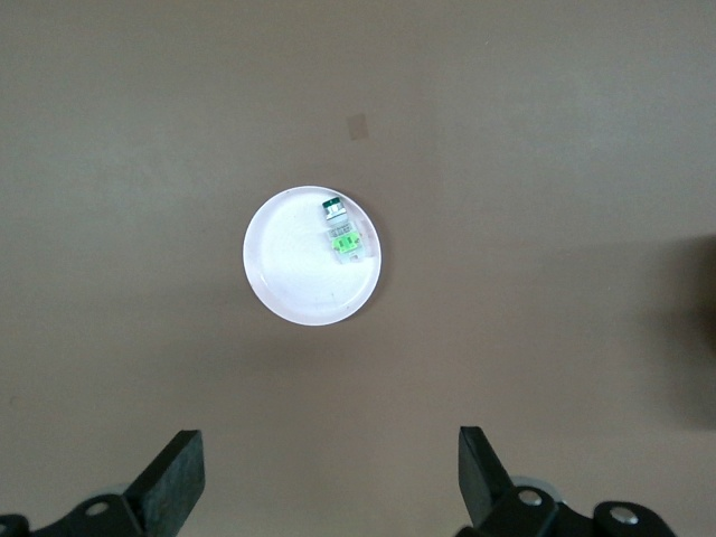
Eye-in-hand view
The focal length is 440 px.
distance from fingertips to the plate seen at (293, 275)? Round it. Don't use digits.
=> Forty-four centimetres
